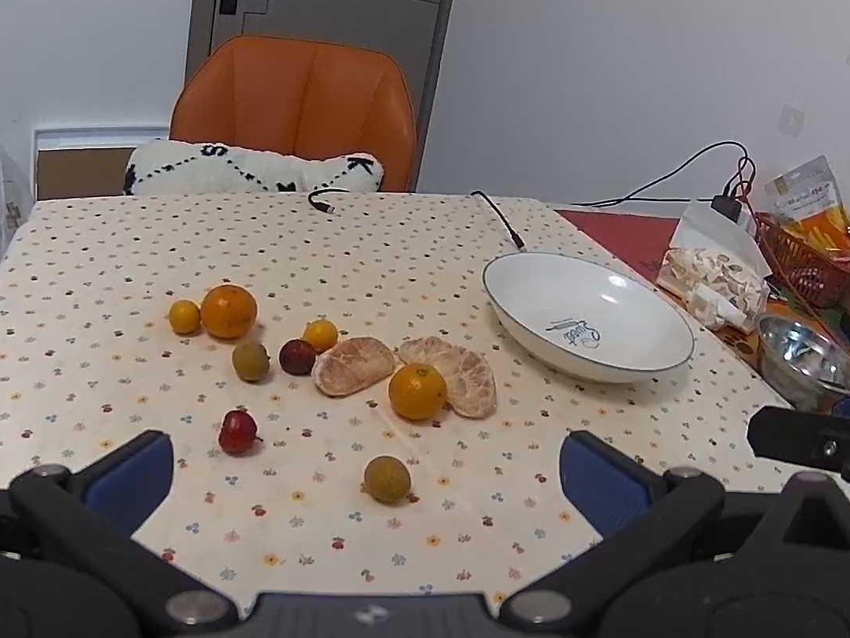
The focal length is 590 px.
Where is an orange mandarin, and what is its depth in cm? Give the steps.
Location: (418, 391)
Endpoints: (417, 363), (417, 422)
Size in the image = 422 - 363 = 59 px
True size ≈ 4.0 cm
Distance from the camera = focal length * true size / size in the image = 590 * 4.0 / 59 = 40.0 cm
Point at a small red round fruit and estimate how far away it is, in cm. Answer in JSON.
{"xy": [239, 430], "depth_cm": 33.3}
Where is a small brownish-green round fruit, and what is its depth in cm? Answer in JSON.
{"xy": [386, 478], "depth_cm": 31.9}
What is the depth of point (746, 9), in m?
0.911
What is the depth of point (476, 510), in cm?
32.8
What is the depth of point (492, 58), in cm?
174.2
